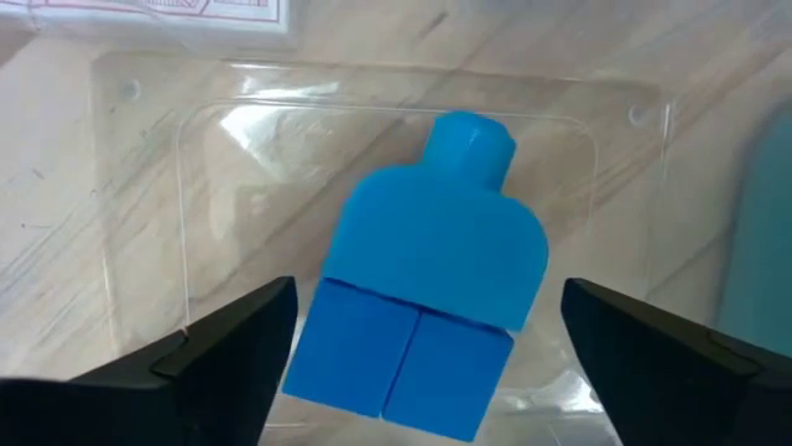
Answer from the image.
Right now, the blue figure-shaped toy at (x=434, y=260) is 1.3 centimetres from the gripper tips.
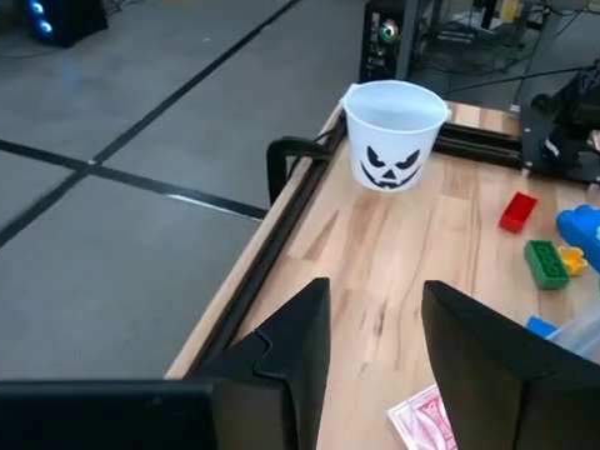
Right now, the pink-white card at (x=424, y=419) is 30.7 centimetres from the gripper tips.
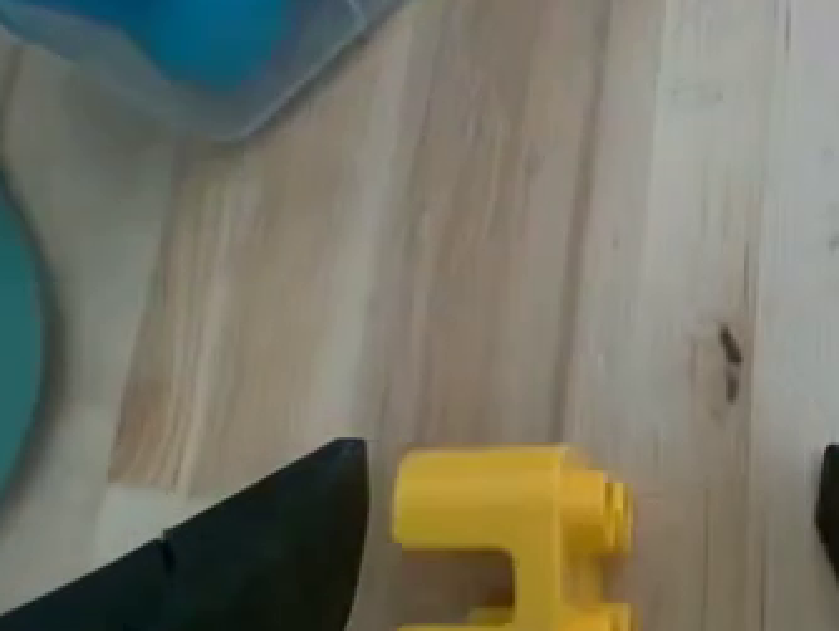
Right now, the yellow brick at (x=506, y=614) is 2.3 centimetres from the gripper tips.
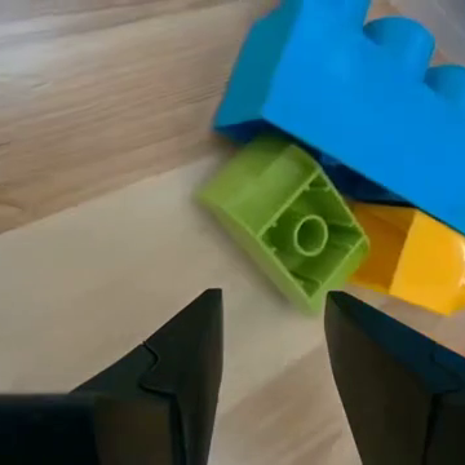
Right now, the small lime-green sloped brick at (x=291, y=234) is 2.9 centimetres from the gripper tips.
